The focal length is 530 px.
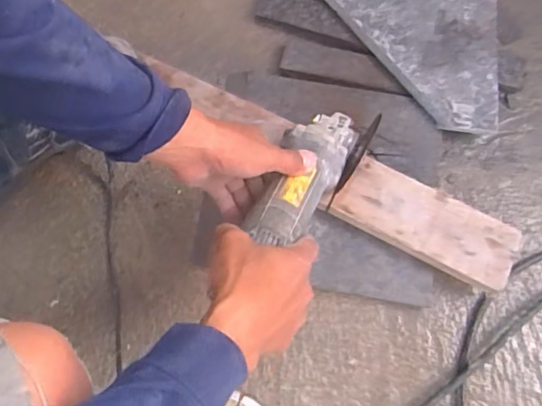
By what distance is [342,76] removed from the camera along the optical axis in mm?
698

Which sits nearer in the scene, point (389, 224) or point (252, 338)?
point (252, 338)

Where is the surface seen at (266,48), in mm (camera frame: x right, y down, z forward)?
(-8, -214, 715)

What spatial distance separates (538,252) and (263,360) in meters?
0.354

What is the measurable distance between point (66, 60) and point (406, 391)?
506 mm

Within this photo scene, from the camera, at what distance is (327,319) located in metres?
0.635

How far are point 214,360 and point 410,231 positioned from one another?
334 mm

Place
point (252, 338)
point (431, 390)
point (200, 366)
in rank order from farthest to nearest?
1. point (431, 390)
2. point (252, 338)
3. point (200, 366)

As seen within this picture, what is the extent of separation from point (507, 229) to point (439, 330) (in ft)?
0.458

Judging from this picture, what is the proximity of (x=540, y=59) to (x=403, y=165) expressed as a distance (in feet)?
0.837

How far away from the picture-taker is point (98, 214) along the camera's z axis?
2.098 ft

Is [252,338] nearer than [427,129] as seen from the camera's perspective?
Yes

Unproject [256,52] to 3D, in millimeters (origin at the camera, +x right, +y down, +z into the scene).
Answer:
(-22, -208, 714)

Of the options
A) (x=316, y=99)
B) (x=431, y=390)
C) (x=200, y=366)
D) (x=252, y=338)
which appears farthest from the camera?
(x=316, y=99)

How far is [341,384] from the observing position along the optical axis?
0.617 meters

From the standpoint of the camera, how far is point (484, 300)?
65.6cm

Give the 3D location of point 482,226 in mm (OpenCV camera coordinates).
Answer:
(238, 25, 633)

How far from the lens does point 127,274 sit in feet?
2.055

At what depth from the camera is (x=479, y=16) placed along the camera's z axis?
709 millimetres

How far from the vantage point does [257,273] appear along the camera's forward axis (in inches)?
16.55

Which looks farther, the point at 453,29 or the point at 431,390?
the point at 453,29

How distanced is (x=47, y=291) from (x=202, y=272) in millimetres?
187

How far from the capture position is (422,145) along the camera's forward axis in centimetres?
68.1
